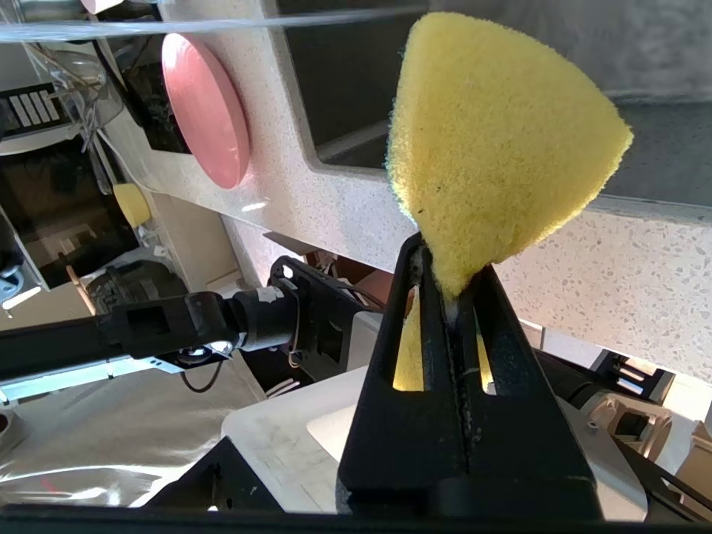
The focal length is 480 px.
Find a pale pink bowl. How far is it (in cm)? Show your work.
Position in the image: (202, 93)
Edges: (175, 33), (239, 183)
Size in pixels = √((239 - 175)² + (183 - 33)²) = 163 px
Actual size ≈ 20.1 cm
Distance = focal length × actual size / size in pixels = 480 × 20.1 / 163 = 59.2 cm
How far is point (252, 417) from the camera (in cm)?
38.5
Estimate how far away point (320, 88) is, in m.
0.528
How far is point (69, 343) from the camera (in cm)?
51.7
